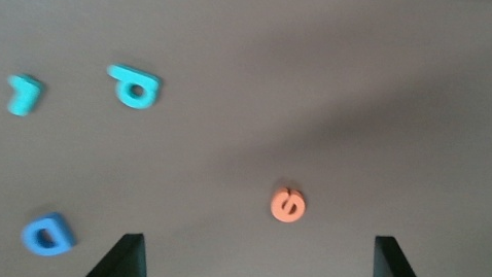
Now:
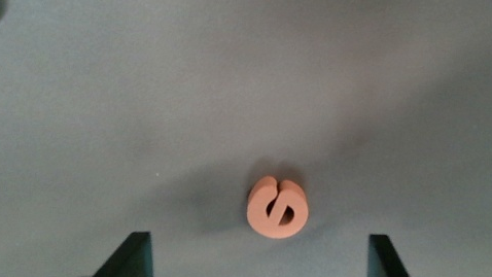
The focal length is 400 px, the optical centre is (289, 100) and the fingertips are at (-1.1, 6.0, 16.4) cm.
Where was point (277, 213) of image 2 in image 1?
[288, 207]
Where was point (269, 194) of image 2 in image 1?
[283, 196]
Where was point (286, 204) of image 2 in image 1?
[293, 202]
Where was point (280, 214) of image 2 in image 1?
[289, 208]
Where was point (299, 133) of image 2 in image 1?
[301, 164]
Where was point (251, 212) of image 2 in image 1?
[274, 206]
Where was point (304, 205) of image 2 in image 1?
[302, 203]
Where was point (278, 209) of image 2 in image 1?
[288, 205]
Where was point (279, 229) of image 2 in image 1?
[288, 216]
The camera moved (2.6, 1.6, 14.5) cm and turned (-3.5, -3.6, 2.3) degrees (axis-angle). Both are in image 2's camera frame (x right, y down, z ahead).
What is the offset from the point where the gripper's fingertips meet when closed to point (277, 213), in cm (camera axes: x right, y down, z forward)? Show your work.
In image 1: (288, 207)
Lens distortion: small
Corrected for the turn = (288, 207) rotated by (3.5, 3.6, -2.3) degrees = (317, 181)
Shift in x = 317 - 277 = 40 px
Pixels from centre = 317 - 289 = 28 px
Depth = (focal length * move right - pixels from centre * move ahead) / shift = (400 * 2.6 - 28 * 14.5) / 40 = (1040 - 406) / 40 = 634 / 40 = 15.8 cm
Right of the camera = (x - centre x) * depth / focal length = (277 - 289) * 15.8 / 400 = -0.5 cm
Down from the camera = (y - centre y) * depth / focal length = (213 - 100) * 15.8 / 400 = 4.5 cm
Offset = (right, down, depth) - fingertips = (-0.5, 4.5, 15.8) - (-1.1, 6.0, 16.4) = (0.6, -1.5, -0.6) cm
Between the fingers? maybe
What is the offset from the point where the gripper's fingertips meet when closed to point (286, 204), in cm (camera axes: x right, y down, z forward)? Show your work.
In image 1: (293, 202)
Lens distortion: small
Corrected for the turn = (293, 202) rotated by (3.5, 3.6, -2.3) degrees = (322, 176)
Shift in x = 322 - 286 = 36 px
Pixels from centre = 322 - 289 = 33 px
Depth = (focal length * move right - pixels from centre * move ahead) / shift = (400 * 2.6 - 33 * 14.5) / 36 = (1040 - 478.5) / 36 = 561.5 / 36 = 15.6 cm
Right of the camera = (x - centre x) * depth / focal length = (286 - 289) * 15.6 / 400 = -0.1 cm
Down from the camera = (y - centre y) * depth / focal length = (204 - 100) * 15.6 / 400 = 4.1 cm
Offset = (right, down, depth) - fingertips = (-0.1, 4.1, 15.6) - (-1.1, 6.0, 16.4) = (1.0, -1.9, -0.8) cm
Between the fingers? no
